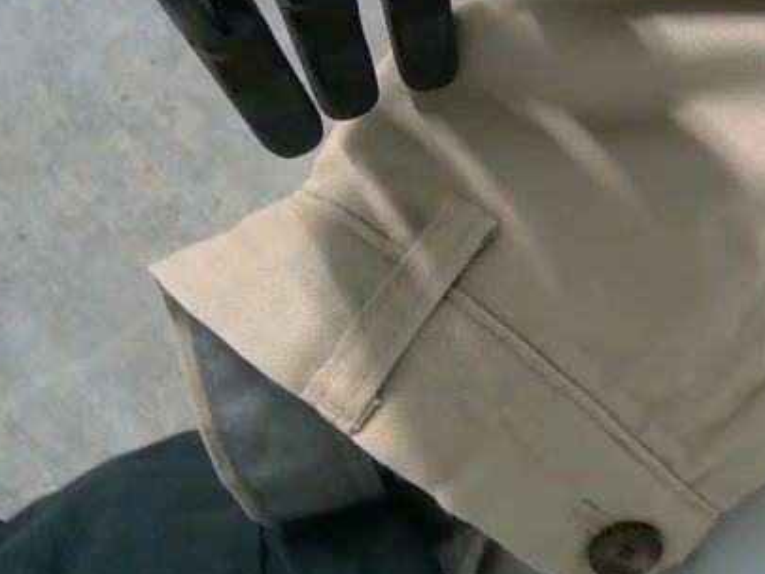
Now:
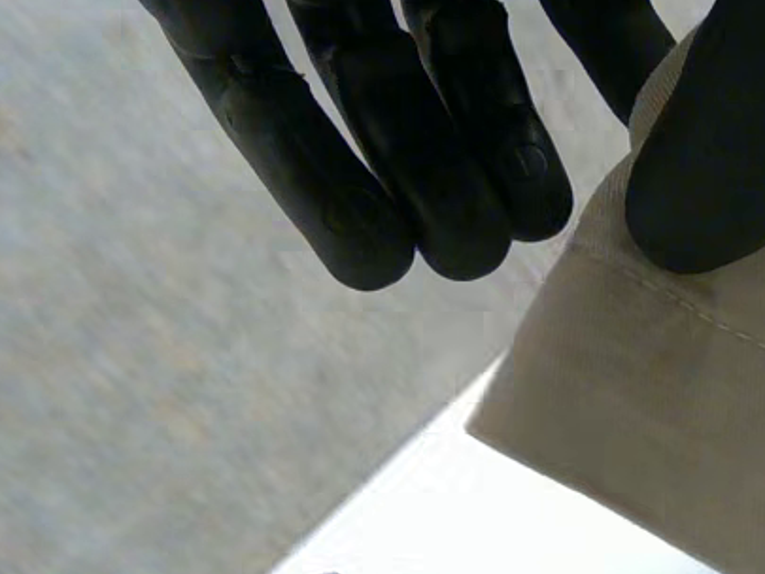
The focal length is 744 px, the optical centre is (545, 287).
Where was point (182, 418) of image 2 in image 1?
[154, 252]
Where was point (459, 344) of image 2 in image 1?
hidden
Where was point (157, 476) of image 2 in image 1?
[129, 312]
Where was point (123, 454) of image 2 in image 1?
[93, 285]
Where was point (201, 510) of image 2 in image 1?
[175, 353]
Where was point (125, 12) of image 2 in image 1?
out of view
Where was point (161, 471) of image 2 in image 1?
[133, 307]
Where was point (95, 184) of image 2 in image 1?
out of view
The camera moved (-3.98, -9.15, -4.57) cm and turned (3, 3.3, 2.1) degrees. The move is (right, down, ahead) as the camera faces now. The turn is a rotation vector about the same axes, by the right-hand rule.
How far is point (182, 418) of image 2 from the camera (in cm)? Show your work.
Match in image 1: (154, 252)
Lens distortion: small
With the camera's turn undone = (154, 252) rotated by (-3, -3.3, -2.1) degrees = (97, 306)
Parallax in y = 306 - 418 = -112 px
Pixels from centre = 306 - 287 = 19 px
Depth = (focal length · move down - pixels from centre · move ahead) / parallax = (744 · (-9.15) - 19 · (-4.57)) / (-112) = (-6807.6 - (-86.83)) / (-112) = -6720.77 / (-112) = 60.0 cm
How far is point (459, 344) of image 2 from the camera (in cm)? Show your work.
Match in image 1: hidden, so can't triangulate
Depth by eye ≈ 68.6 cm
